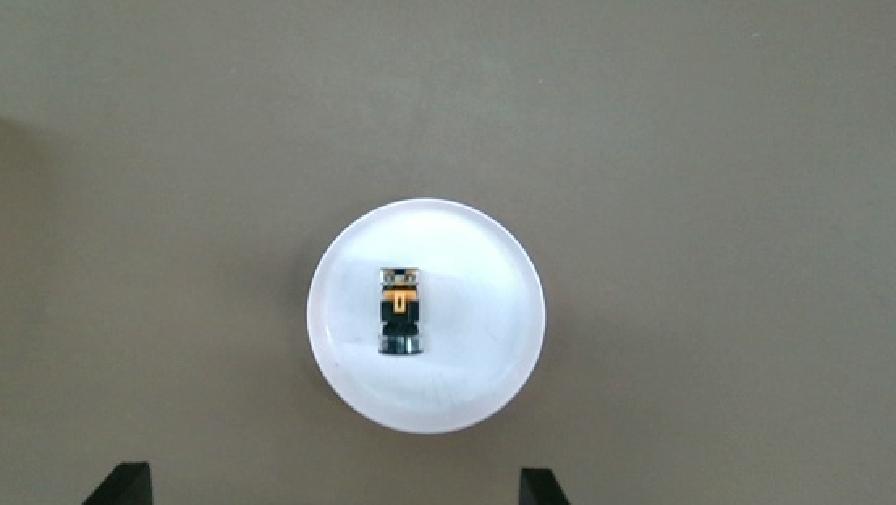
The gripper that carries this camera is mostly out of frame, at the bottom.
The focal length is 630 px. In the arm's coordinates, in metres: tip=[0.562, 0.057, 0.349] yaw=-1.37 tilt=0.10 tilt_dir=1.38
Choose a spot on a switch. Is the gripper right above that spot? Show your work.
Switch: pixel (401, 311)
Going straight down, the gripper lands at: (403, 303)
Error right in the picture ~ 0.000 m
Error up in the picture ~ -0.006 m
Picture right, in the arm's axes = (cos(yaw), sin(yaw)) = (cos(-1.37), sin(-1.37)) = (0.199, -0.980)
Picture up, in the arm's axes = (-sin(yaw), cos(yaw)) = (0.980, 0.199)
Move = error right * picture right + error up * picture up = 0.000 * (0.199, -0.980) + (-0.006) * (0.980, 0.199) = (-0.006, -0.001) m
New position = tip + move = (0.562, 0.057) + (-0.006, -0.001) = (0.556, 0.056) m
Distance to move = sqrt((-0.006)**2 + (-0.001)**2) = 0.006 m
Lined up (within 0.02 m)? 0.006 < 0.02, so yes
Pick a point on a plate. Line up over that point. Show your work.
Plate: pixel (490, 350)
Going straight down, the gripper lands at: (403, 303)
Error right in the picture ~ 0.068 m
Error up in the picture ~ -0.042 m
Picture right, in the arm's axes = (cos(yaw), sin(yaw)) = (cos(-1.37), sin(-1.37)) = (0.199, -0.980)
Picture up, in the arm's axes = (-sin(yaw), cos(yaw)) = (0.980, 0.199)
Move = error right * picture right + error up * picture up = 0.068 * (0.199, -0.980) + (-0.042) * (0.980, 0.199) = (-0.028, -0.075) m
New position = tip + move = (0.562, 0.057) + (-0.028, -0.075) = (0.534, -0.018) m
Distance to move = sqrt((-0.028)**2 + (-0.075)**2) = 0.080 m
Already lined up (within 0.02 m)? 0.080 >= 0.02, so no
